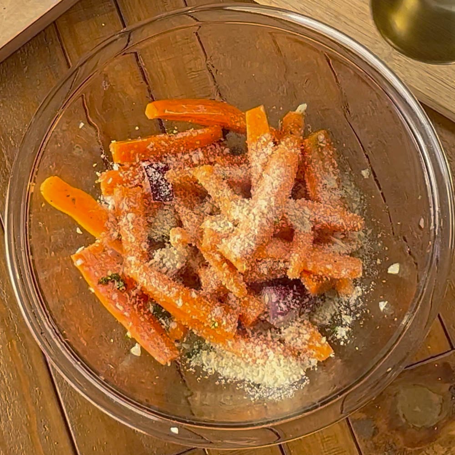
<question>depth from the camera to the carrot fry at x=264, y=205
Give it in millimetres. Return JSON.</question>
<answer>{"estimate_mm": 515}</answer>
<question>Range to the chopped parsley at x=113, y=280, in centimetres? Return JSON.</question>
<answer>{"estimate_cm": 54.0}</answer>
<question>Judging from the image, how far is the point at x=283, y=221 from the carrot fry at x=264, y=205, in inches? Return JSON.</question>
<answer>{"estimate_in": 0.7}</answer>
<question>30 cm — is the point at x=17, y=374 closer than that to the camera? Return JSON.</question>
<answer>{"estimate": false}</answer>
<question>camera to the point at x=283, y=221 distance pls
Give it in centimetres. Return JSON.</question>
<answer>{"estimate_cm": 52.8}</answer>
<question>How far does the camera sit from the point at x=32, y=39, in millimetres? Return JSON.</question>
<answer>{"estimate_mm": 617}</answer>
